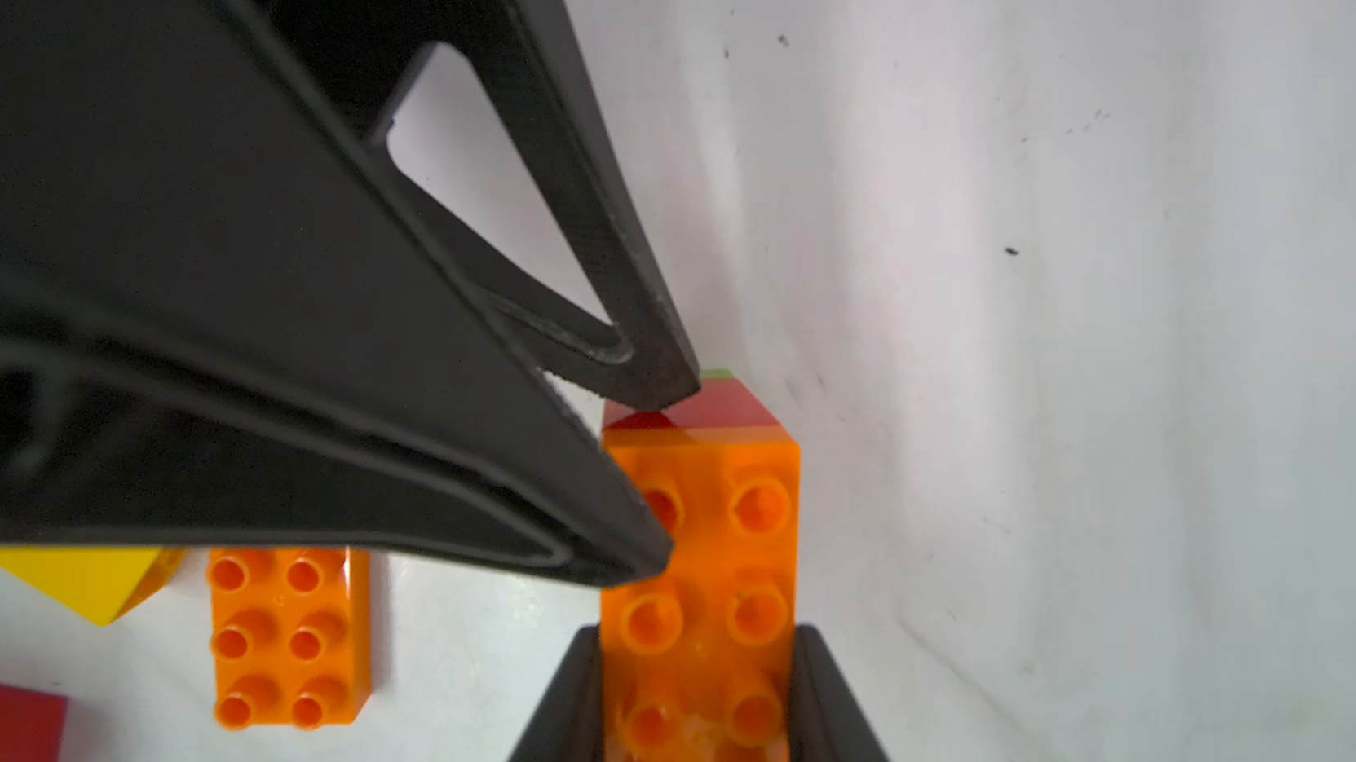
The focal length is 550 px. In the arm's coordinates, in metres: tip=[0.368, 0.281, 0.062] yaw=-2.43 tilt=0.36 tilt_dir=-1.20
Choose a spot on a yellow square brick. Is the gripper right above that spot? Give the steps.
Yellow square brick: pixel (100, 579)
Where the gripper would land: (697, 670)
Error right in the picture ≈ -0.126 m
Error up in the picture ≈ 0.002 m
Picture right, in the arm's axes = (cos(yaw), sin(yaw)) = (cos(-2.43), sin(-2.43)) = (-0.757, -0.653)
Picture up, in the arm's axes = (-sin(yaw), cos(yaw)) = (0.653, -0.757)
Move = error right × picture right + error up × picture up = -0.126 × (-0.757, -0.653) + 0.002 × (0.653, -0.757) = (0.097, 0.081) m
Goal = tip + move = (0.368, 0.281) + (0.097, 0.081) = (0.465, 0.362) m
Distance to move = √(0.097² + 0.081²) = 0.126 m
Lined up (within 0.02 m)? 0.126 ≥ 0.02, so no
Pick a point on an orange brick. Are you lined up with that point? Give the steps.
Orange brick: pixel (290, 596)
Where the gripper would land: (697, 670)
Error right in the picture ≈ -0.091 m
Error up in the picture ≈ -0.006 m (measured in the arm's xy plane; from this camera angle, the point appears above the landing spot)
Picture right, in the arm's axes = (cos(yaw), sin(yaw)) = (cos(-2.43), sin(-2.43)) = (-0.757, -0.653)
Picture up, in the arm's axes = (-sin(yaw), cos(yaw)) = (0.653, -0.757)
Move = error right × picture right + error up × picture up = -0.091 × (-0.757, -0.653) + (-0.006) × (0.653, -0.757) = (0.065, 0.064) m
Goal = tip + move = (0.368, 0.281) + (0.065, 0.064) = (0.433, 0.345) m
Distance to move = √(0.065² + 0.064²) = 0.091 m
Lined up (within 0.02 m)? 0.091 ≥ 0.02, so no
